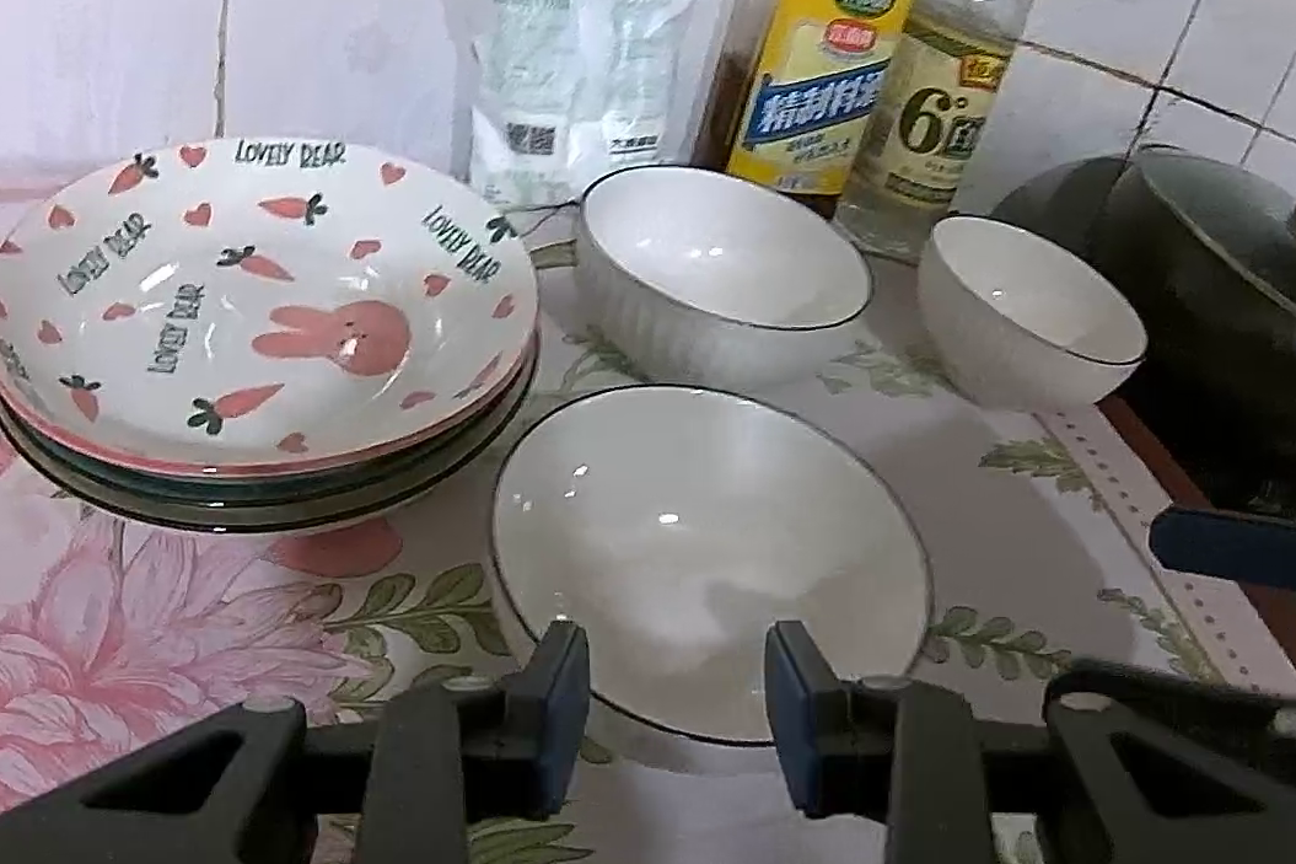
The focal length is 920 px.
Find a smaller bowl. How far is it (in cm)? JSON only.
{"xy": [709, 278], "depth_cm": 41.0}
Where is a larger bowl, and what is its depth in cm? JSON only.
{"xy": [675, 521], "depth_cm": 27.9}
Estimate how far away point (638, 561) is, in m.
0.271
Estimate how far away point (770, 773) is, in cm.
25.1
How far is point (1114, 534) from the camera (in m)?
0.377
